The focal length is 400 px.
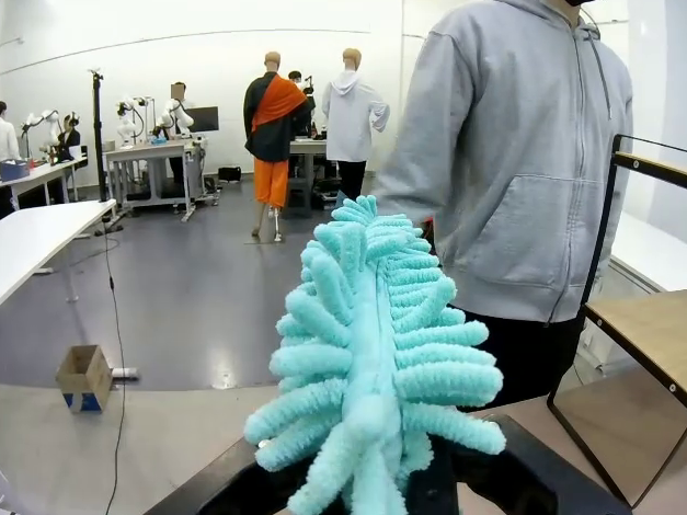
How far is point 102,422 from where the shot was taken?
1418mm

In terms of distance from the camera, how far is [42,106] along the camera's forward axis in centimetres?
481.8

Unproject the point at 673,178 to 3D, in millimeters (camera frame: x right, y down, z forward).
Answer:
(275, -68, 245)

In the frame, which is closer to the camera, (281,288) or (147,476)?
(147,476)

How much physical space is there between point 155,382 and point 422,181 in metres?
1.727

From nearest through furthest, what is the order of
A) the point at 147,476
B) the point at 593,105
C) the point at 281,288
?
the point at 593,105 < the point at 147,476 < the point at 281,288

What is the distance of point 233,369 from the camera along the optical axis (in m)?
1.876

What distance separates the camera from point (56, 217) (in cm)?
127.5

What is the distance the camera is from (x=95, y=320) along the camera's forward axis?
219.0 cm

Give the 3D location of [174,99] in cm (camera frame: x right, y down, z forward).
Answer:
(-198.5, -186.8, 414.6)

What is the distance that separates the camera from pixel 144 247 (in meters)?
3.305

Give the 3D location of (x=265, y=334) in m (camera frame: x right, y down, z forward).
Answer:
(-0.438, 0.434, 2.182)

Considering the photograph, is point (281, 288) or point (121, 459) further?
point (281, 288)

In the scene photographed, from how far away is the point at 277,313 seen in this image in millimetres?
2397

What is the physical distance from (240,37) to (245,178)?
2.111m

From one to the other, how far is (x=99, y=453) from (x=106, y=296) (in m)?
1.496

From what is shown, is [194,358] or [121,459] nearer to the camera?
[121,459]

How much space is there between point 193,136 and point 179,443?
12.673ft

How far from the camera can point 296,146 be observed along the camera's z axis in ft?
12.511

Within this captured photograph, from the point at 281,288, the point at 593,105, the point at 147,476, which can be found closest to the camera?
the point at 593,105

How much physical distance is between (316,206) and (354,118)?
1.550m

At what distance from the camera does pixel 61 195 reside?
13.054 ft

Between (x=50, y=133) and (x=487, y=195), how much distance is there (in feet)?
17.602
